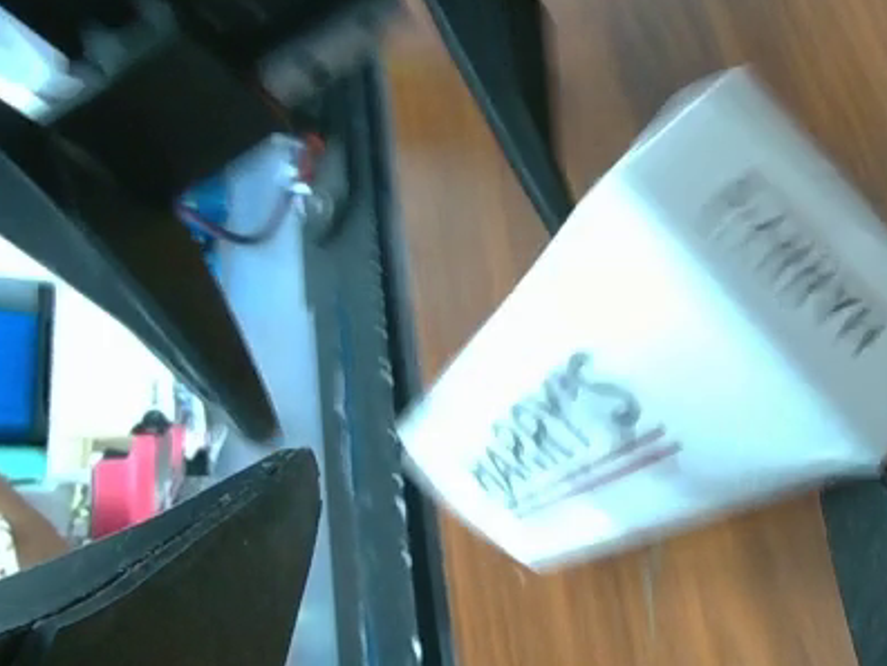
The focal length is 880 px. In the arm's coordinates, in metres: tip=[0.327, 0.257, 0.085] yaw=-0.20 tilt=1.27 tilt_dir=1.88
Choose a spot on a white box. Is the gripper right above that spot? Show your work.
White box: at (724, 337)
Spot straight below the gripper: (860, 464)
Error right in the picture ≈ 0.033 m (measured parallel to the ground, though from here the point appears left of the landing spot)
Error up in the picture ≈ 0.019 m
Picture right, in the arm's axes = (cos(yaw), sin(yaw)) = (cos(-0.20), sin(-0.20)) = (0.980, -0.199)
Picture up, in the arm's axes = (-sin(yaw), cos(yaw)) = (0.199, 0.980)
Move = error right · picture right + error up · picture up = 0.033 · (0.980, -0.199) + 0.019 · (0.199, 0.980) = (0.036, 0.012) m
Goal = tip + move = (0.327, 0.257) + (0.036, 0.012) = (0.363, 0.269) m
Distance to move = √(0.036² + 0.012²) = 0.038 m
Lined up (within 0.02 m)? 0.038 ≥ 0.02, so no
